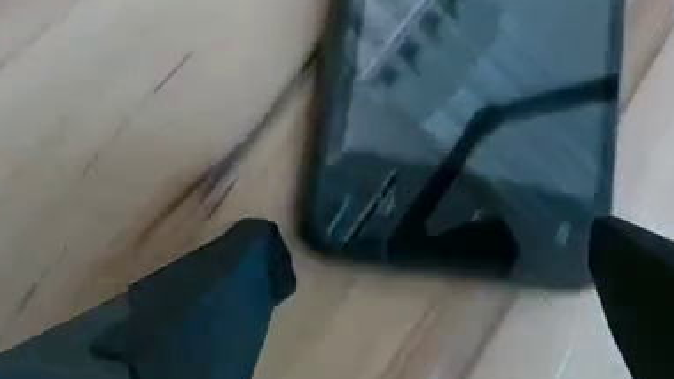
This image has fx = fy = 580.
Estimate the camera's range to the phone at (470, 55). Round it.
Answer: 0.11 m or so.
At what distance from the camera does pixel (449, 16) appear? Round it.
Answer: The camera is 0.11 m from pixel (449, 16).
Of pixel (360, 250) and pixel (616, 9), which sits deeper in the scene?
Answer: My answer is pixel (616, 9).
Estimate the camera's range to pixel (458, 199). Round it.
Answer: 0.11 m.
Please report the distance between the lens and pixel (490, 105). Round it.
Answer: 0.12 m from the camera.
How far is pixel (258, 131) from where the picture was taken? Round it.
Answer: Maybe 0.11 m.
